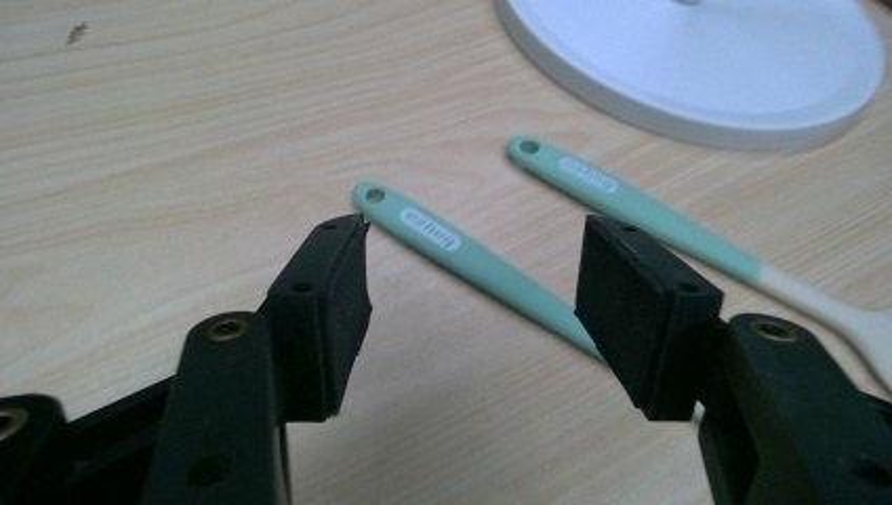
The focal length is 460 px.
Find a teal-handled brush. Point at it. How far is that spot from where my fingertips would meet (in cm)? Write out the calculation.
Where the fingertips would meet: pixel (486, 260), depth ≈ 11.2 cm
Teal-handled brush: pixel (394, 213), depth ≈ 16.5 cm
Forward = object depth − fingertip depth = 16.5 − 11.2 = 5.3 cm
Right of the fingertips ≈ -2.8 cm
Down from the fingertips ≈ -1.6 cm
Total distance = √(forward² + right² + down²) = √(5.3² + (-2.8)² + (-1.6)²) = 6.2 cm
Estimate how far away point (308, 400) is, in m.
0.080
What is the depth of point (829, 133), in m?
0.219
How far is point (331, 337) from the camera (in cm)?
7.9
